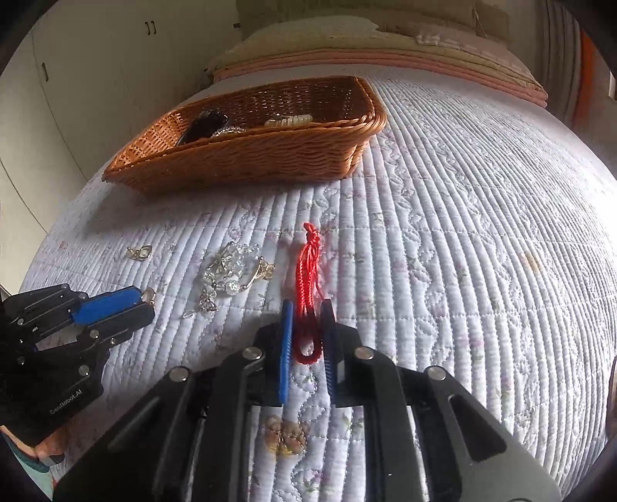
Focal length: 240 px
Can you tell how far the point at x=316, y=198 is from the camera? [cm] Just the number.
=> 18.9
Give me the depth of the point at x=382, y=306. [cm] Just the number.
=> 12.5
the depth at the point at x=473, y=328? [cm] Just the number.
=> 10.6
Estimate how far from the lens the point at x=191, y=263 is. [cm] Just the number.
=> 16.1
Work out how far the point at x=262, y=314 is from the camera's viewpoint. [cm] Just the number.
=> 13.0
